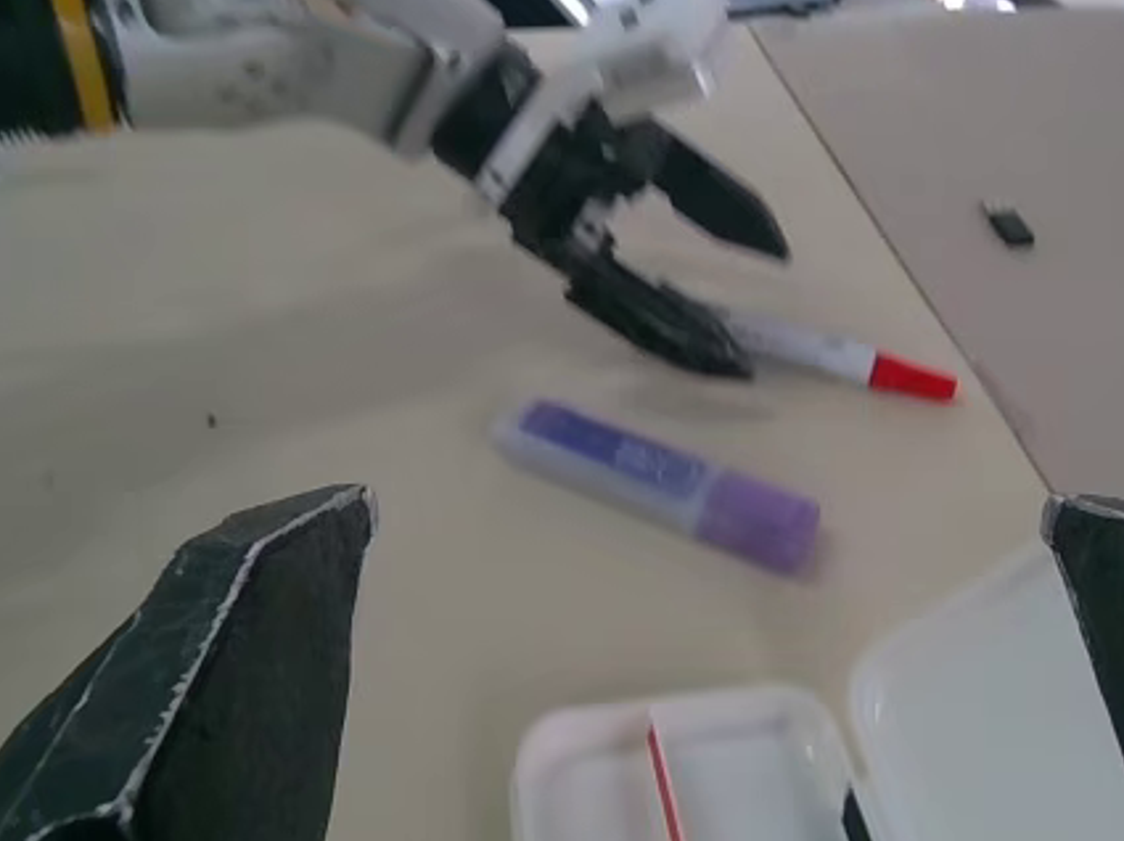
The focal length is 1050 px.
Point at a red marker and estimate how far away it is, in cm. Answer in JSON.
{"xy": [770, 339], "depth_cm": 40.2}
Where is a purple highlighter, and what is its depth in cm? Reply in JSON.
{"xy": [718, 506], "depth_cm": 33.2}
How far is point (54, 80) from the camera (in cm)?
29.0
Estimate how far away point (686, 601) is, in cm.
32.0
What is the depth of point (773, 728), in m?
0.286
